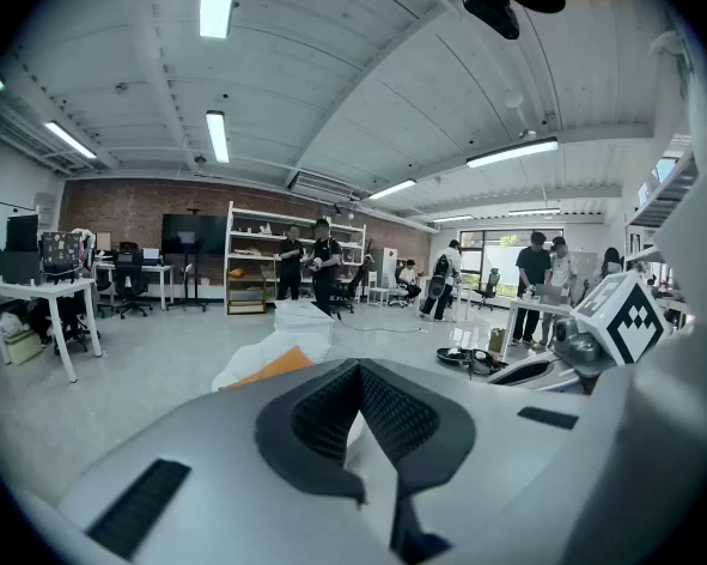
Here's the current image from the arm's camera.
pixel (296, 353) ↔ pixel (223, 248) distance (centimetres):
320
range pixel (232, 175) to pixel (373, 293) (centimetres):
450
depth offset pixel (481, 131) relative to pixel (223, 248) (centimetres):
-149
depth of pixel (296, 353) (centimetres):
104
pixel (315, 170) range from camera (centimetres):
331
